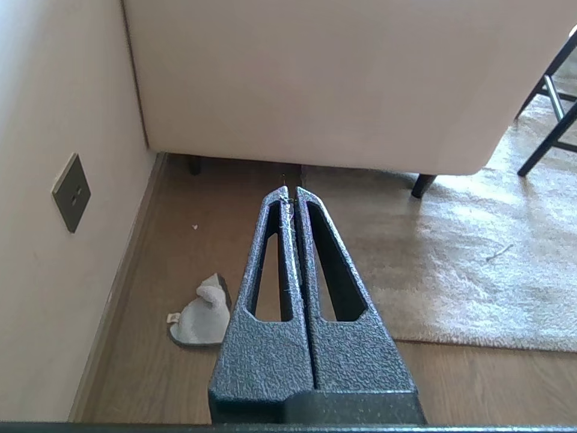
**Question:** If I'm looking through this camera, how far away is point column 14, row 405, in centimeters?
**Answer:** Looks like 43.4 centimeters.

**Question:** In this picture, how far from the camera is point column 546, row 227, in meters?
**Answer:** 1.165 meters from the camera.

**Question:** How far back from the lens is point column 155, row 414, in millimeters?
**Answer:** Point column 155, row 414 sits about 693 millimeters away.

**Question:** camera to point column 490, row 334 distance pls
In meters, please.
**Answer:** Close to 0.902 meters.

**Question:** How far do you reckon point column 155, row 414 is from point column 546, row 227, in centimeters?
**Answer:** Estimated: 112.6 centimeters.

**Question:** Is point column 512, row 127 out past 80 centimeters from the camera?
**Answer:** Yes.

